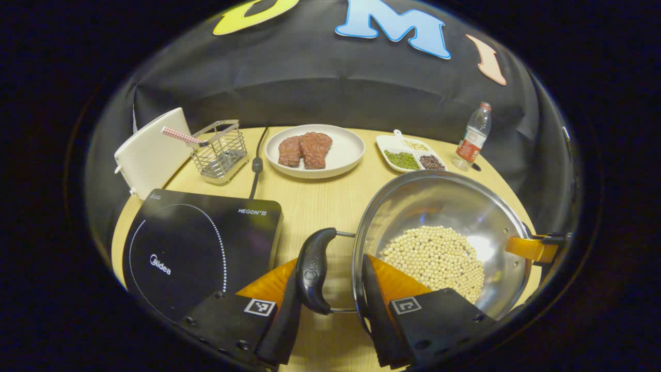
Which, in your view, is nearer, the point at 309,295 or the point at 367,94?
the point at 309,295

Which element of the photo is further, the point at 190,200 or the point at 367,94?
the point at 367,94

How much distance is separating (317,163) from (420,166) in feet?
0.742

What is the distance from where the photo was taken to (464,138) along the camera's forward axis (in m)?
0.310

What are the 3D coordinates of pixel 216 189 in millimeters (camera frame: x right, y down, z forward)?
(-229, 3, 274)

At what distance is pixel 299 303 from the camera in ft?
0.278

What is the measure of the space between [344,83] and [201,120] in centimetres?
51.3

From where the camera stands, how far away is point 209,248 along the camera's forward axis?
12.6 cm

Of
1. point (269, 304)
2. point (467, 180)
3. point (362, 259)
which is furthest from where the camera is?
point (467, 180)

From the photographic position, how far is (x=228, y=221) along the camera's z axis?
154 mm

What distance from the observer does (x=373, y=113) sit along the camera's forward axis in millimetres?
438

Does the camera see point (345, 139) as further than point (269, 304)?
Yes

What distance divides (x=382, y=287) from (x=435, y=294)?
3.6cm

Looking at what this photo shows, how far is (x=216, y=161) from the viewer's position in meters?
0.257

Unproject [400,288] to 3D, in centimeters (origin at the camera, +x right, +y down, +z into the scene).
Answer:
(4.5, 7.3, 8.1)

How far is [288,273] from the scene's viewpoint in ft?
0.364

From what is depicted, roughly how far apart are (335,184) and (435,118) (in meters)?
0.438

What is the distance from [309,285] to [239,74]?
1.870 feet

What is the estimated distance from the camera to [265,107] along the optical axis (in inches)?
16.59

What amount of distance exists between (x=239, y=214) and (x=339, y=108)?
0.426 metres

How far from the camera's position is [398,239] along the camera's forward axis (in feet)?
0.659

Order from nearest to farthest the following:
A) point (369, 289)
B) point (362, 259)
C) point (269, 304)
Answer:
point (269, 304) < point (369, 289) < point (362, 259)

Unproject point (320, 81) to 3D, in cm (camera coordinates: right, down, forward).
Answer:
(-2.7, -33.5, 37.1)
